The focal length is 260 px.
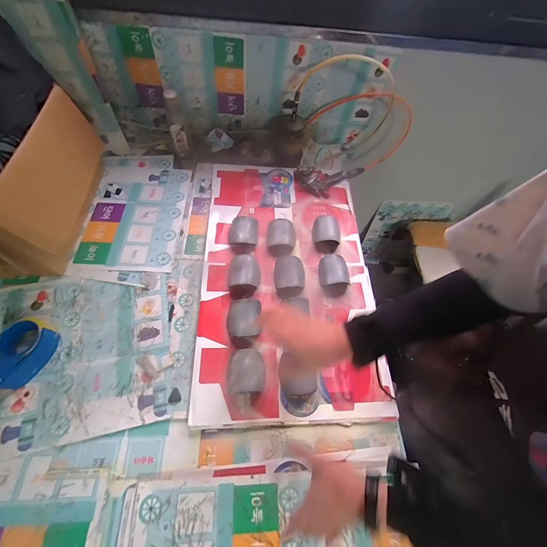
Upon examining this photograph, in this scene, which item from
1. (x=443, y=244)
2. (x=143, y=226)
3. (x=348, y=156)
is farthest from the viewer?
(x=443, y=244)

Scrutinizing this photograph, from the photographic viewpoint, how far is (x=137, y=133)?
988mm

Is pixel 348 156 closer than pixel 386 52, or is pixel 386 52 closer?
pixel 386 52

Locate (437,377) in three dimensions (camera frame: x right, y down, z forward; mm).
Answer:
(329, 207, 521)

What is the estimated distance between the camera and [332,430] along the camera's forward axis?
0.58 m

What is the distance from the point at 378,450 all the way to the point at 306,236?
0.57 metres

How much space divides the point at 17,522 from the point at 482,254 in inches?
34.50

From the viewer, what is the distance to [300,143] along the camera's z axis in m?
0.91

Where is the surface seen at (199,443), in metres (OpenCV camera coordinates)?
(-0.155, 0.358, 0.549)

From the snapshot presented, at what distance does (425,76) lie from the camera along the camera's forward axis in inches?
34.52

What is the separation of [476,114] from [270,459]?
53.00 inches

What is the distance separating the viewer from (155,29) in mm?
752

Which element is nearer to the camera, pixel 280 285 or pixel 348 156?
pixel 280 285

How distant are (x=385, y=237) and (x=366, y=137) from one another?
741 millimetres

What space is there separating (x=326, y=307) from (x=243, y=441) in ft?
1.21

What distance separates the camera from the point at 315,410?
0.58 metres

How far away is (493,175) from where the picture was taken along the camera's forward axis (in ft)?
4.14

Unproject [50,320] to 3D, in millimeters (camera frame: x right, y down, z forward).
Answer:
(-551, 116, 646)

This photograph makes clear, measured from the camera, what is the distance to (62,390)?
58.0cm

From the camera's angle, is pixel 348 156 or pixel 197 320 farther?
pixel 348 156

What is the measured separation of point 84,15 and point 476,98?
4.240 ft

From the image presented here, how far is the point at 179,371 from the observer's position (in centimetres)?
60.7

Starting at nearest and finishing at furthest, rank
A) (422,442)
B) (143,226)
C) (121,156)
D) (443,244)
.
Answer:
(422,442) → (143,226) → (121,156) → (443,244)
